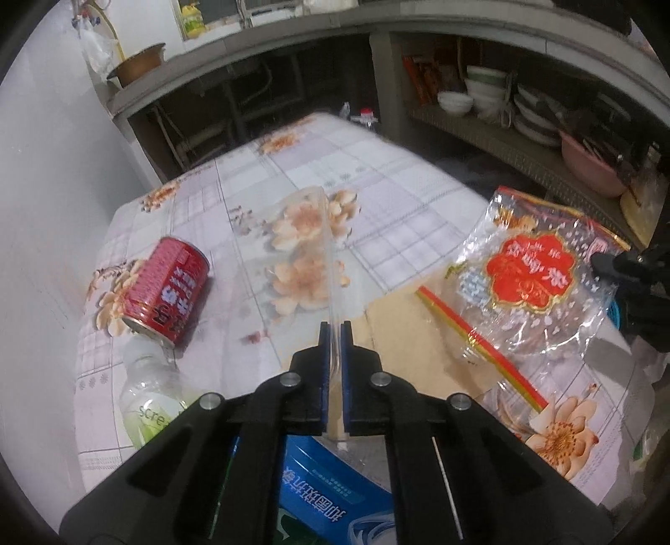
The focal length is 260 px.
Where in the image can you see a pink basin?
(586, 164)

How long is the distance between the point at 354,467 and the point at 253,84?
1.369 m

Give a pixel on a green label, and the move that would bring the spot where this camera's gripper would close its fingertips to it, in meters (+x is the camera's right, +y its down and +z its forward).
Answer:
(146, 402), offset (-0.112, 0.045, -0.025)

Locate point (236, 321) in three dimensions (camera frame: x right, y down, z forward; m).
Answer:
(-0.089, 0.049, 0.214)

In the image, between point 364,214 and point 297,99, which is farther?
point 297,99

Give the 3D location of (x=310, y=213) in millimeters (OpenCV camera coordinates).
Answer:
(-30, -62, 291)

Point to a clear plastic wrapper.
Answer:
(329, 251)

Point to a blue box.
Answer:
(335, 494)

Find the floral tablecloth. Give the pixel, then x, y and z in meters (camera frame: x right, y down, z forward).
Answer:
[377,167], at (0.055, -0.135, 0.329)

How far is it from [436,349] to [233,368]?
0.514 ft

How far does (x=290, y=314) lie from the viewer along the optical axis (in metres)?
0.210

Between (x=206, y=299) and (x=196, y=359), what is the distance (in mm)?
65

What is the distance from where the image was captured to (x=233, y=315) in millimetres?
220

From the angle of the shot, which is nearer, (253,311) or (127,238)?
(253,311)

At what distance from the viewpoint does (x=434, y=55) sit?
0.710m

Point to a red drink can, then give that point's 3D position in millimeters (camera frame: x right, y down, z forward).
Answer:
(167,289), at (-143, 18, 183)

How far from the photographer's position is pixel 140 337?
0.163 m

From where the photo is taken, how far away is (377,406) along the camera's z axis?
0.234ft

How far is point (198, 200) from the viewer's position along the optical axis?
376 millimetres

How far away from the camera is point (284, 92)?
1.055 m

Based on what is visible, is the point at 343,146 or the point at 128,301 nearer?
the point at 128,301

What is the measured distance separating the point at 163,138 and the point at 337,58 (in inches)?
40.18

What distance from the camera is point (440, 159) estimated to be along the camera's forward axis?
1094mm
